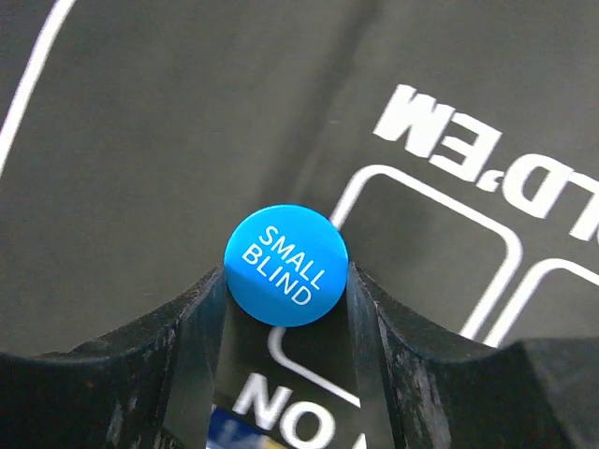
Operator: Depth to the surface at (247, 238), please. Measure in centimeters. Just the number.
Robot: 14.2
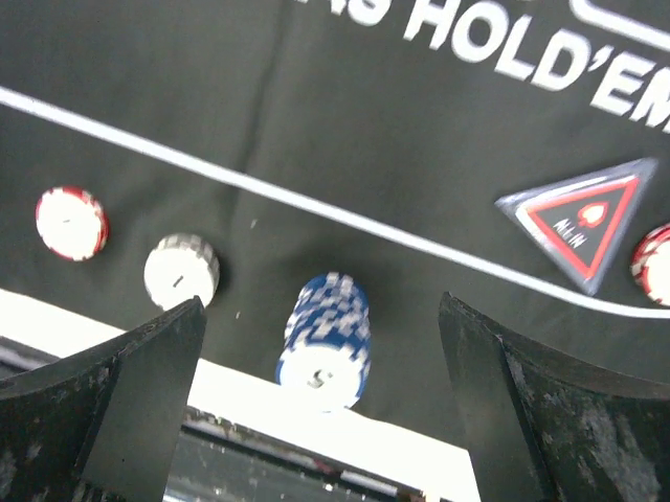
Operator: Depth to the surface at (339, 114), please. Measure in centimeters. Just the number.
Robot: 20.7
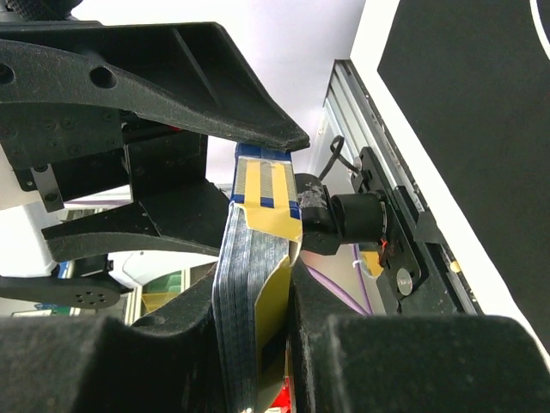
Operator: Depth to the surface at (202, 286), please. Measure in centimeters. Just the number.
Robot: 9.8
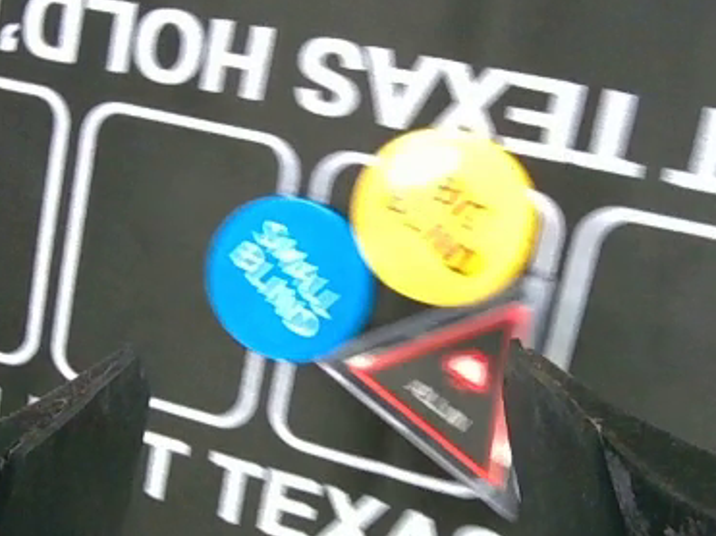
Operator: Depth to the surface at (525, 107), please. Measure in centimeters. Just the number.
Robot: 21.3
